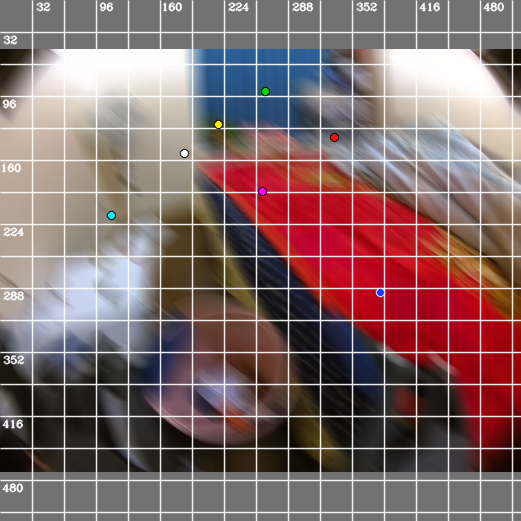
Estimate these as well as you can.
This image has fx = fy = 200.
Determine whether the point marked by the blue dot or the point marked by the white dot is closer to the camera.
the point marked by the blue dot
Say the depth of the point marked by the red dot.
~1.73 meters
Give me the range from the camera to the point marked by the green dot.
~1.65 meters
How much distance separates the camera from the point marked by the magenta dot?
~0.50 meters
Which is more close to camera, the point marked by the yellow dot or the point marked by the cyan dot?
the point marked by the cyan dot
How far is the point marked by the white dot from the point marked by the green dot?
~1.32 meters
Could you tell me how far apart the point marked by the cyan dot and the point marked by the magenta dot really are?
~1.29 meters
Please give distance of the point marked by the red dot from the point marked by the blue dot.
~2.16 meters
